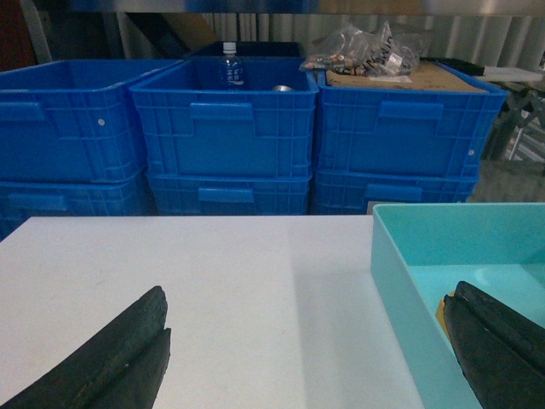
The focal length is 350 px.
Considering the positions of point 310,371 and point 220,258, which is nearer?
point 310,371

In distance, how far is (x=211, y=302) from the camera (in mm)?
437

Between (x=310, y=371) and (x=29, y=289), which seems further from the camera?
(x=29, y=289)

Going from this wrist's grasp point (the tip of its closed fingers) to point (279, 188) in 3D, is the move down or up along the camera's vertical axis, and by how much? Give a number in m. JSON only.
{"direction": "up", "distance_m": 0.069}

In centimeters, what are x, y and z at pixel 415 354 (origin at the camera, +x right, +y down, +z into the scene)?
(13.0, 13.6, 33.1)

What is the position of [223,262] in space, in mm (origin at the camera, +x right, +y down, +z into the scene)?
(-84, 72, 509)

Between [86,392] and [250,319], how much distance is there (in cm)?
35.4

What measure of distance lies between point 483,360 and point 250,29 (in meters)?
2.043

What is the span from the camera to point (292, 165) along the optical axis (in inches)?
24.66

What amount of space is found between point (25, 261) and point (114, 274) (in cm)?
14.7

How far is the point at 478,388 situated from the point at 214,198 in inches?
23.20

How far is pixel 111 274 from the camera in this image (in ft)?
1.589

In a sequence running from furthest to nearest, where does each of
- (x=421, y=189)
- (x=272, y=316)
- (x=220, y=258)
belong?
(x=421, y=189)
(x=220, y=258)
(x=272, y=316)

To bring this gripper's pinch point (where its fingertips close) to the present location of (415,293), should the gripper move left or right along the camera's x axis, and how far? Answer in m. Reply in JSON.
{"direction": "right", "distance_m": 0.115}

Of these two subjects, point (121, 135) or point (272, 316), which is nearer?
point (272, 316)

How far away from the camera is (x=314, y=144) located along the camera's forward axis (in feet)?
2.231

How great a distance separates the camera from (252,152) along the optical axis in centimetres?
61.2

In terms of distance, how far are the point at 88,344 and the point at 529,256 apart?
575 mm

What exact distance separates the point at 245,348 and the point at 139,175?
1.353 ft

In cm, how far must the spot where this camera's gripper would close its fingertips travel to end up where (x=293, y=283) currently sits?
37.5

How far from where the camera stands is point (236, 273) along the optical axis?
48.5 centimetres

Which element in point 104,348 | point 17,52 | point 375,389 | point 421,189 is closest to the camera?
point 104,348

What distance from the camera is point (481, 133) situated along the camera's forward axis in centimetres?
61.5

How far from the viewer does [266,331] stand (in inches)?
15.64

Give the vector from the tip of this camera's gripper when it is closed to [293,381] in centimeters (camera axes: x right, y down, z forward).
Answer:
(0.4, 14.5, 24.3)

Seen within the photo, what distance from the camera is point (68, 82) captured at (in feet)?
2.688

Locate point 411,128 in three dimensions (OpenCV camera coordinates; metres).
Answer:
(0.233, -0.152, 0.613)
